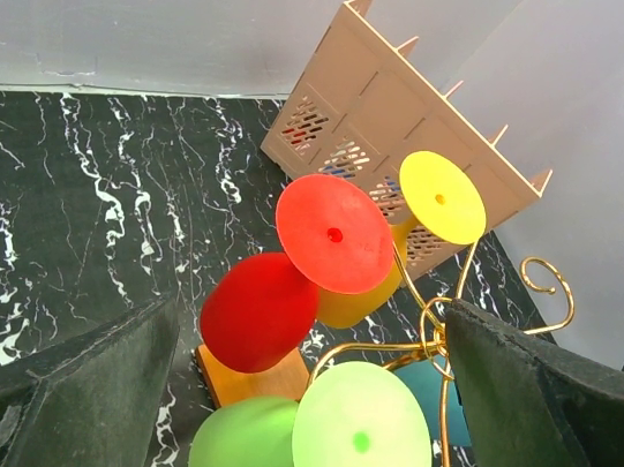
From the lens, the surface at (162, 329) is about 132 mm away.
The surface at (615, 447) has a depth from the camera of 62 mm.
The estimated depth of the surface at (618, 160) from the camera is 760 mm.
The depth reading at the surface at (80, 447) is 87 mm.
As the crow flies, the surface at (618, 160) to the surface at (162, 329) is 859 mm.
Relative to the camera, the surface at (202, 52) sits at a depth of 695 mm.
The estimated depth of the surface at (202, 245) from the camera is 601 mm.
